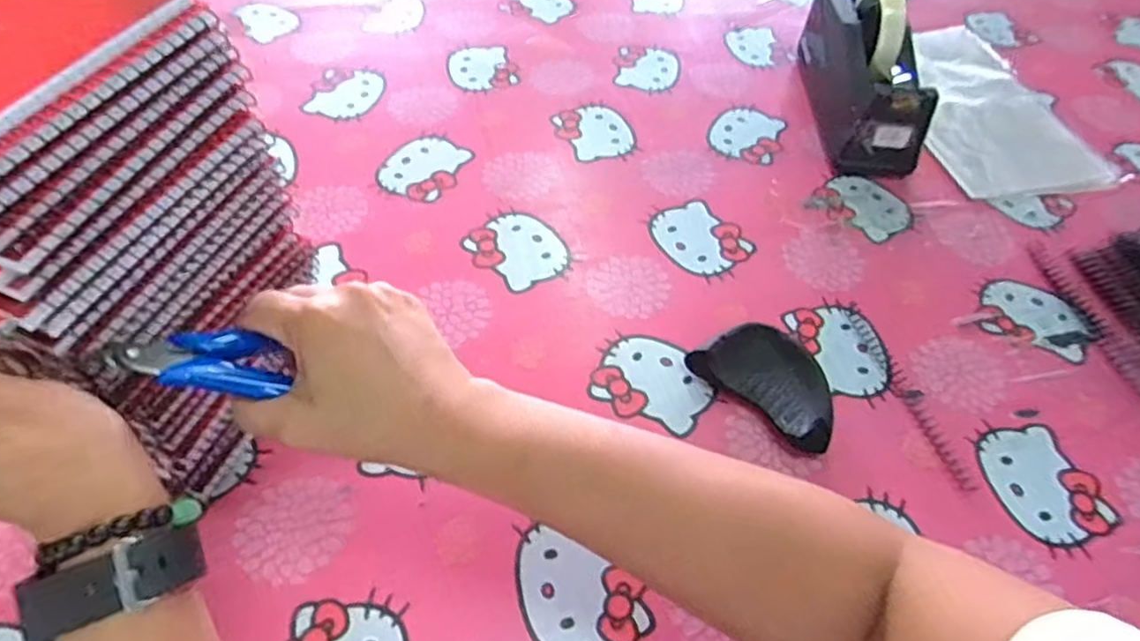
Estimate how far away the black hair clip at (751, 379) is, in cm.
48.6
